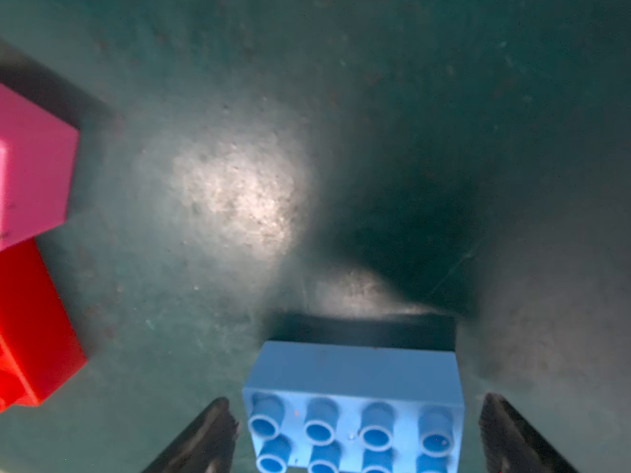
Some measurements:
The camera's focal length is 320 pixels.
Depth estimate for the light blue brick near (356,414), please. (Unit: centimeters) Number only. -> 8.7
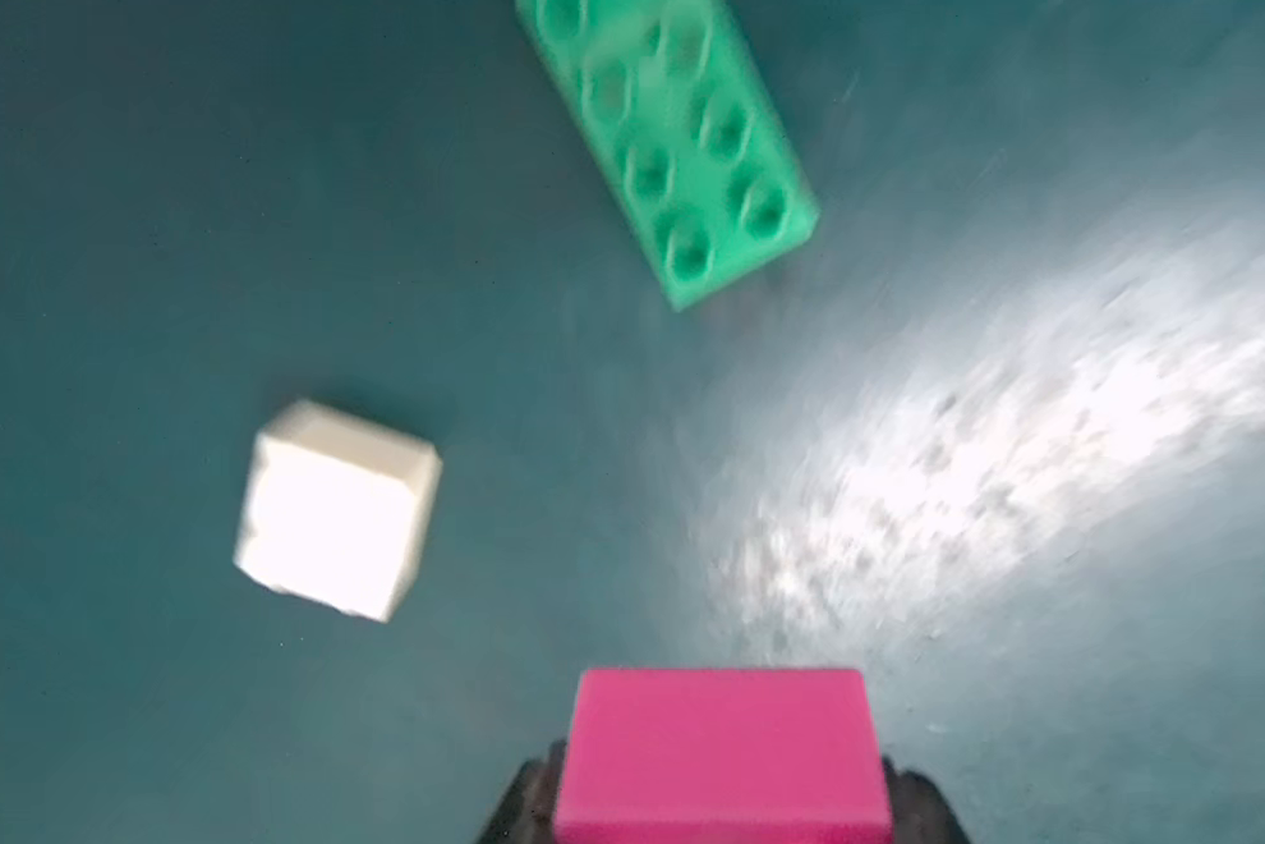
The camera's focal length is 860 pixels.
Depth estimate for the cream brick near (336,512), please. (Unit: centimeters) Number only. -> 18.6
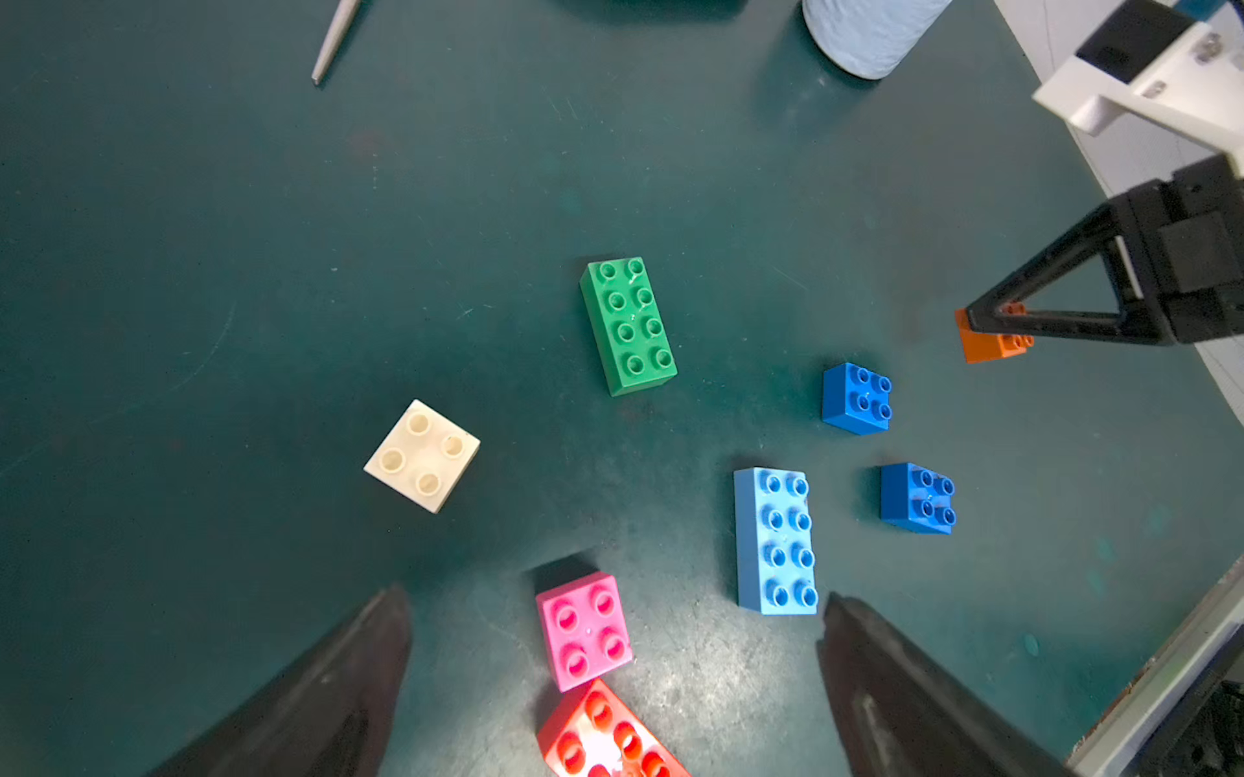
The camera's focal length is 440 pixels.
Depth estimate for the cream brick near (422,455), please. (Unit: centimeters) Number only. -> 17.2
